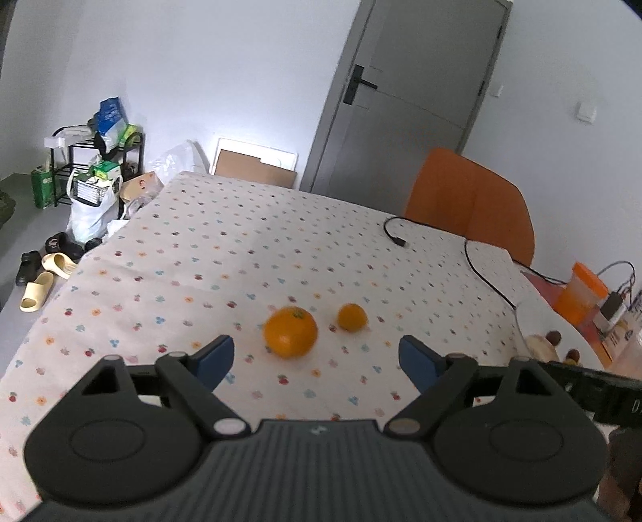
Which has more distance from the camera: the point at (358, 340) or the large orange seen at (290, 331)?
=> point at (358, 340)
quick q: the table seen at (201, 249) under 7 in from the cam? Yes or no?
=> no
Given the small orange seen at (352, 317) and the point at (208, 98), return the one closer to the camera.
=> small orange seen at (352, 317)
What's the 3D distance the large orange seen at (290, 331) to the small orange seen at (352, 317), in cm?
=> 7
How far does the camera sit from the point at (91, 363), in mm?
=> 151
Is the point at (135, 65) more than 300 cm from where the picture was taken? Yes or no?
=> no
